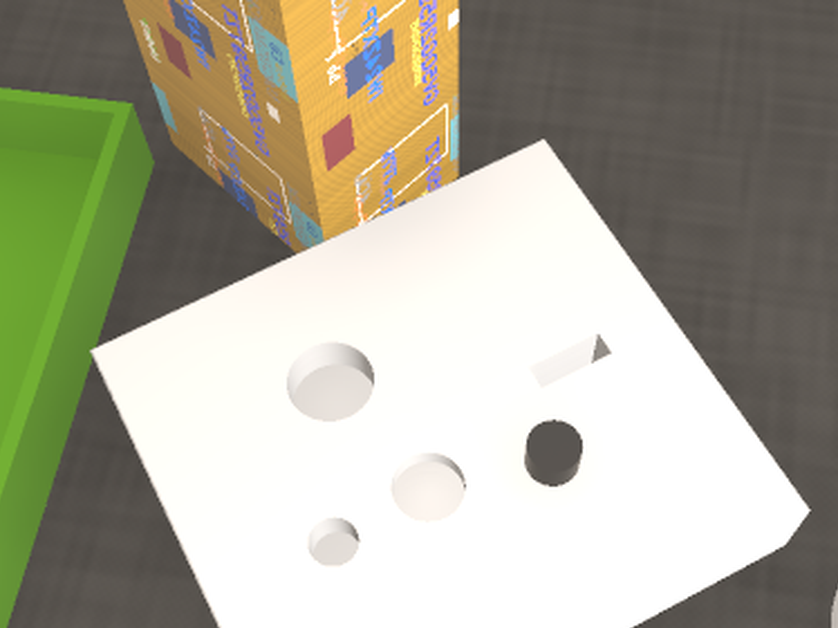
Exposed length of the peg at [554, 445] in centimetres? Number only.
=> 0.9
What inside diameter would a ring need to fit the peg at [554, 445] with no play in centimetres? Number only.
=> 1.3
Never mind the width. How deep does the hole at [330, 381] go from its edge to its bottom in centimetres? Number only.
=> 1.2
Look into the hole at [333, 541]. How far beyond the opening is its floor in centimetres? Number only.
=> 1.0
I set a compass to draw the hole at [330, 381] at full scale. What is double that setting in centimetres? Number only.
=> 2.1
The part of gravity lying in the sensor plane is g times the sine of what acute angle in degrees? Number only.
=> 29
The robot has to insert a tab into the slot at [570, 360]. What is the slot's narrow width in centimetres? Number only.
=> 0.6
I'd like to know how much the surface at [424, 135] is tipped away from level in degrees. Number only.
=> 90
